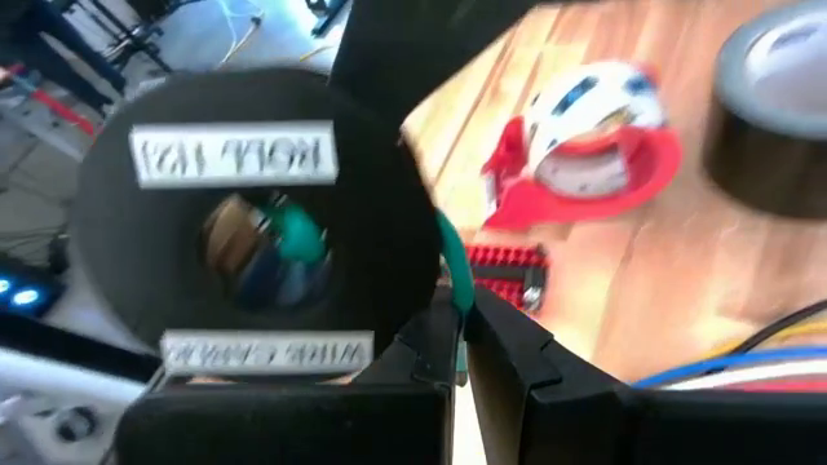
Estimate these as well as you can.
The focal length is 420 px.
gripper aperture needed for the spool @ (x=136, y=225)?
57mm
